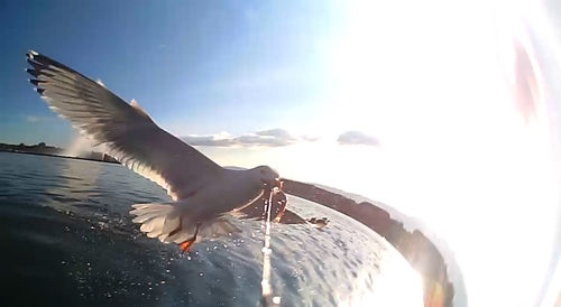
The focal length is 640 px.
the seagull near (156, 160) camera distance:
5.1 ft
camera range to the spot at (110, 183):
5.3 ft
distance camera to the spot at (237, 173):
4.9 ft
